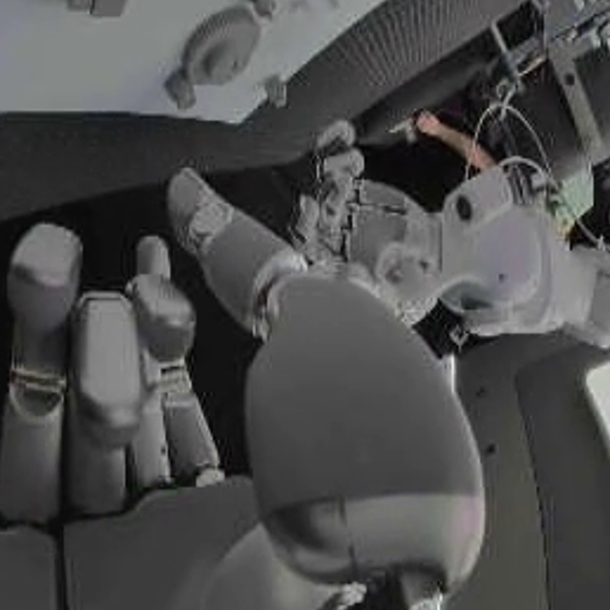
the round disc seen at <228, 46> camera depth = 19.2 centimetres
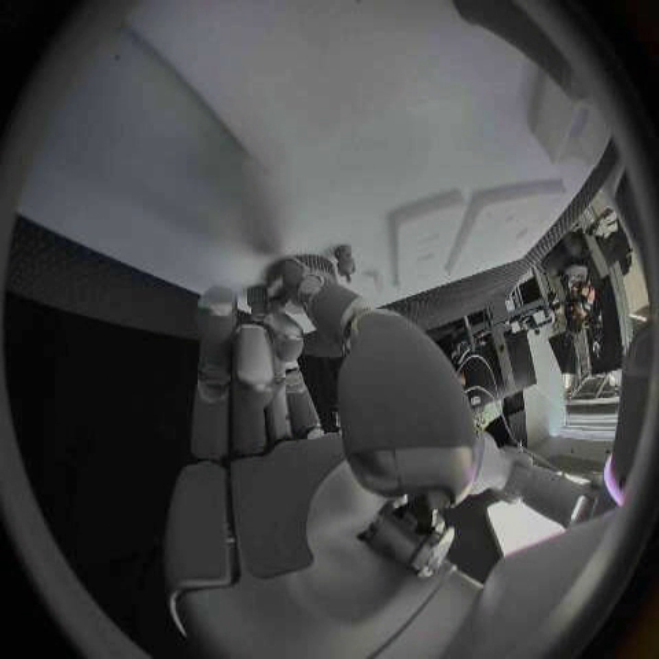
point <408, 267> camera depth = 16.5 centimetres
